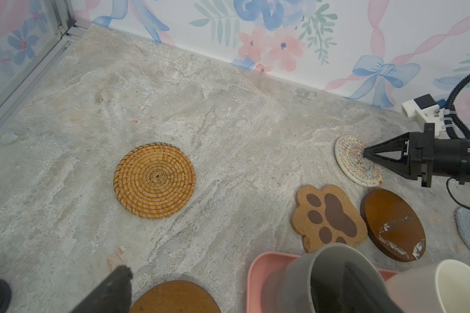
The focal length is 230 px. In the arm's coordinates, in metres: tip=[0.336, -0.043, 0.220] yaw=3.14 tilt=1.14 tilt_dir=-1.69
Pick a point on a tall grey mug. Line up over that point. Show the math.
Tall grey mug: pixel (300, 286)
Going straight down, the gripper lands at: (185, 311)
Gap right in the picture: about 0.088 m
Gap up in the picture: about 0.012 m
Picture right, in the arm's axes = (cos(yaw), sin(yaw)) = (cos(3.14), sin(3.14)) = (-1.000, 0.002)
Picture up, in the arm's axes = (-sin(yaw), cos(yaw)) = (-0.002, -1.000)
Move = gap right * picture right + gap up * picture up = 0.088 * (-1.000, 0.002) + 0.012 * (-0.002, -1.000) = (-0.088, -0.012) m
Target = tip + move = (0.336, -0.043) + (-0.088, -0.012) = (0.248, -0.055) m
Length of the move = sqrt((-0.088)^2 + (-0.012)^2) = 0.089 m
Already lined up (within 0.02 m)? 0.089 >= 0.02, so no
